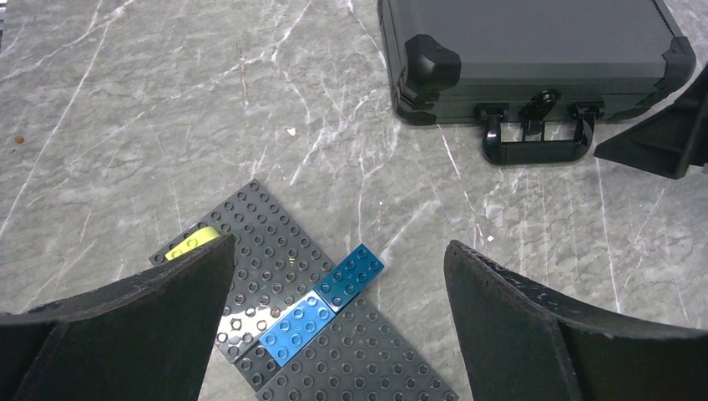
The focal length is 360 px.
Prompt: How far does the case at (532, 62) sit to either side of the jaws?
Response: 18.9 centimetres right, approximately.

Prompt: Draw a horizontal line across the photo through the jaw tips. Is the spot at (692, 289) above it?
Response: No.

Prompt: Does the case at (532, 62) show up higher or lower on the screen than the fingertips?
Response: In the image, the case at (532, 62) appears higher than the fingertips.

